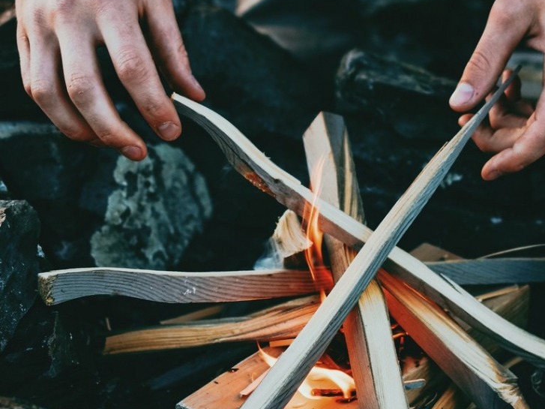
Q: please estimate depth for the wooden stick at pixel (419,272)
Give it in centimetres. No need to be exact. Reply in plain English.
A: The wooden stick at pixel (419,272) lies at roughly 63 cm from the camera.
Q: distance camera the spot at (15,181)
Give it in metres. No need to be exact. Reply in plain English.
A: The spot at (15,181) sits 0.71 m from the camera.
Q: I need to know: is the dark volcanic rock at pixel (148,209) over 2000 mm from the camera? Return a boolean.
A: false
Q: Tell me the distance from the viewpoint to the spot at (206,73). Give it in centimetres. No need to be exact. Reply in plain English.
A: The spot at (206,73) has a depth from the camera of 81 cm.
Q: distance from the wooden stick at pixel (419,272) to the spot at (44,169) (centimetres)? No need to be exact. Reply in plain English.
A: Straight-line distance, the wooden stick at pixel (419,272) to the spot at (44,169): 26 cm.
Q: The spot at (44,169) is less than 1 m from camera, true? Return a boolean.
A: true
